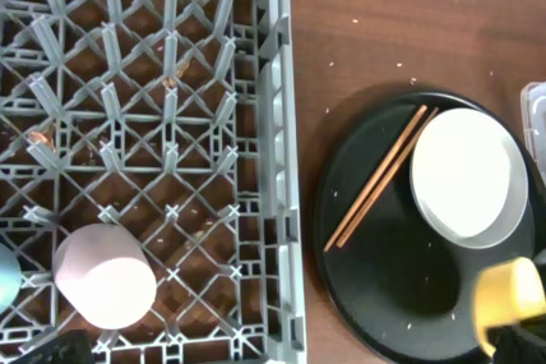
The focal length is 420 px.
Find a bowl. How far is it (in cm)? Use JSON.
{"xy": [467, 173], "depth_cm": 56.3}
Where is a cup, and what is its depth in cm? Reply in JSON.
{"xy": [105, 275], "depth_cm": 30.9}
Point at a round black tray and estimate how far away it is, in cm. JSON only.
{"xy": [399, 273], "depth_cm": 51.4}
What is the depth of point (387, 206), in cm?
52.0
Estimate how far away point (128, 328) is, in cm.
40.2
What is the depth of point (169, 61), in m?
0.413
